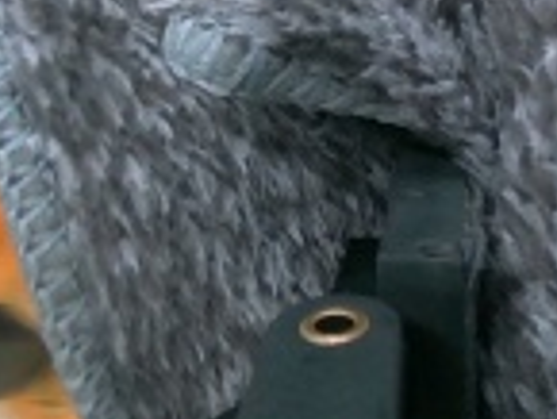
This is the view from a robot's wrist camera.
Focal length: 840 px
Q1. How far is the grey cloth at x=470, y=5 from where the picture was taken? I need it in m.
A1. It's 0.087 m away.

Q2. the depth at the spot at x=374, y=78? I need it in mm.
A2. About 86 mm.

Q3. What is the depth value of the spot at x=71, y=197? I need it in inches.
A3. Estimated at 3.9 in.

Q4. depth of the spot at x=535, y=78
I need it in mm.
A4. Estimated at 79 mm.

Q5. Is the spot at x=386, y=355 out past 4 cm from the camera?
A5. Yes.

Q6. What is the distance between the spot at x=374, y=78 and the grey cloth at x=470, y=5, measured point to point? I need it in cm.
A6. Somewhere around 1.3 cm.

